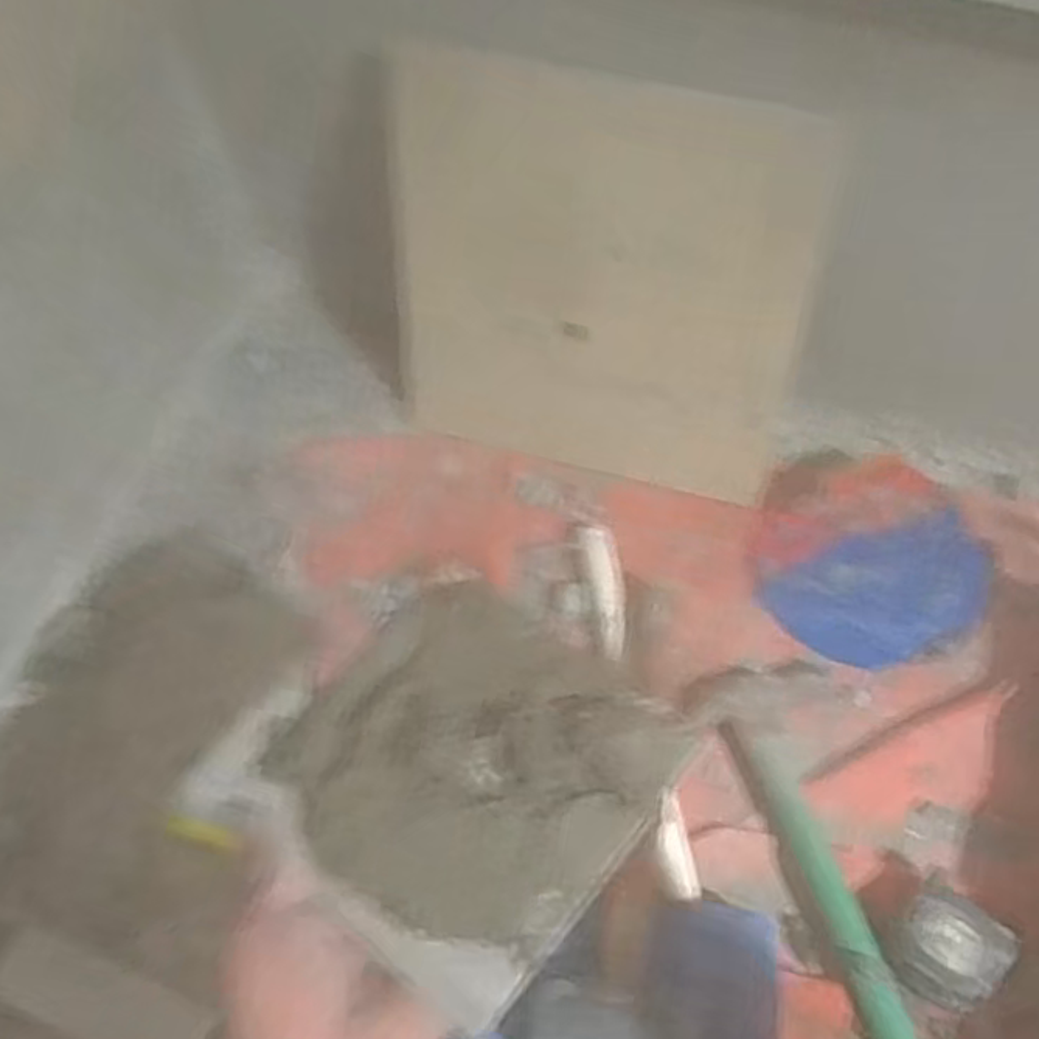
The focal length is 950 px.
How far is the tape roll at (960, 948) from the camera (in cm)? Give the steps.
Edge pixels: (900, 916), (1000, 985)
Actual size ~ 7.6 cm
Size in the image = sqrt((1000 - 900)**2 + (985 - 916)**2) = 121 px
Distance = focal length * actual size / size in the image = 950 * 7.6 / 121 = 59.7 cm
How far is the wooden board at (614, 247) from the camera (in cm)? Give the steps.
Edge pixels: (391, 226), (811, 306)
Actual size ~ 31.3 cm
Size in the image = sqrt((811 - 391)**2 + (306 - 226)**2) = 428 px
Distance = focal length * actual size / size in the image = 950 * 31.3 / 428 = 69.5 cm
